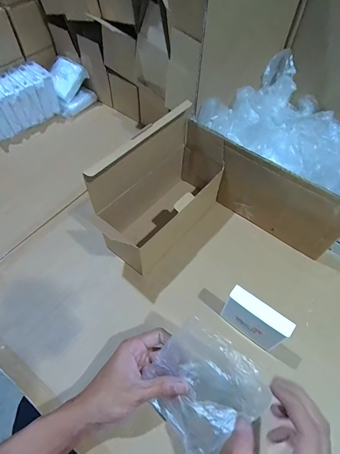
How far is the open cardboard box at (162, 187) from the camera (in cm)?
45.9
